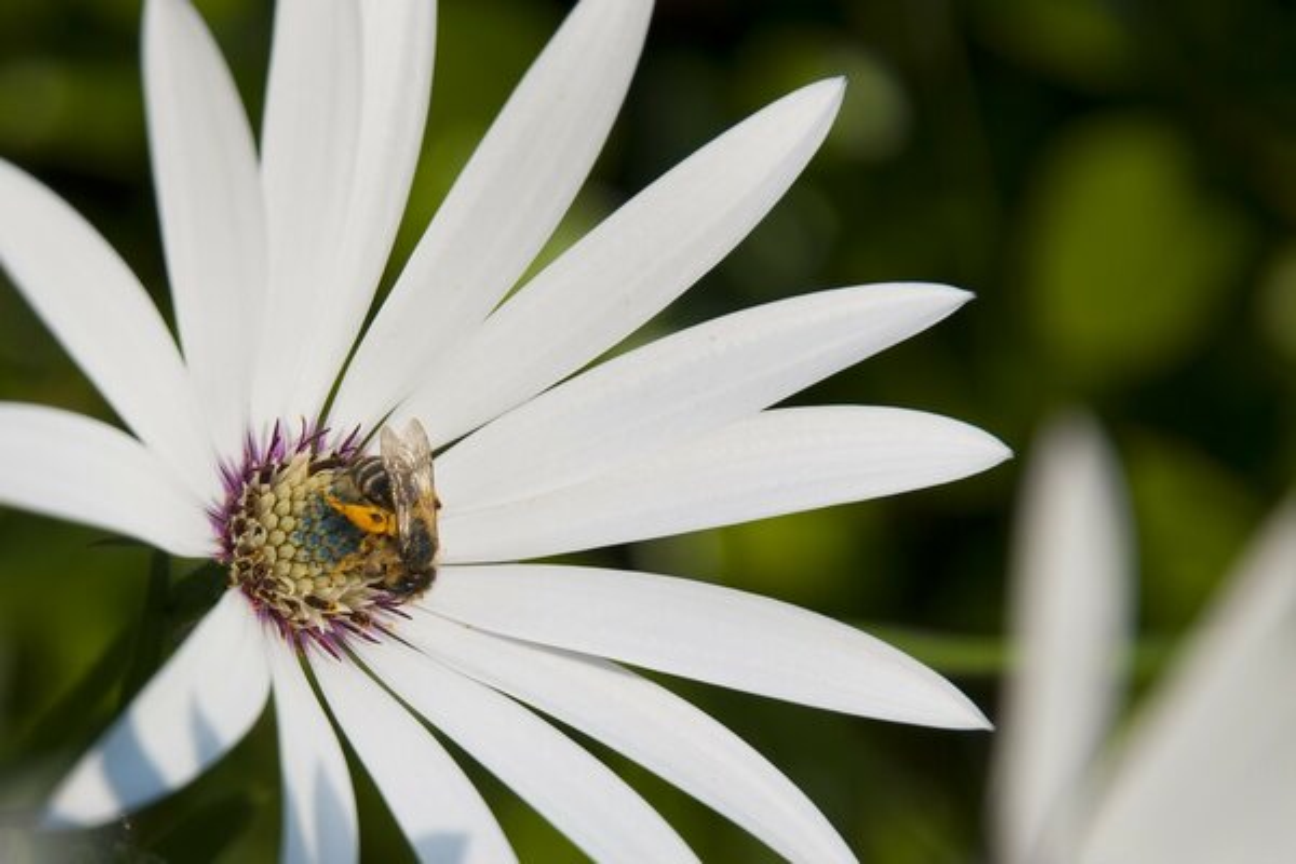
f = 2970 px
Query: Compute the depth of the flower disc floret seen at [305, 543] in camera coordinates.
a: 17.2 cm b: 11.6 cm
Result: a
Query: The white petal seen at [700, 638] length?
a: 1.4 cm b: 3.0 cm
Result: b
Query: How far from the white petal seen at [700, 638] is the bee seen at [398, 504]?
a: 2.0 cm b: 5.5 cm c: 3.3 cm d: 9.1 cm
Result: a
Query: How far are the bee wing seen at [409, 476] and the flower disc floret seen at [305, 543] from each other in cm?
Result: 0.9 cm.
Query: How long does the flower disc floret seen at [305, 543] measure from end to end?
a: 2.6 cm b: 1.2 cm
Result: b
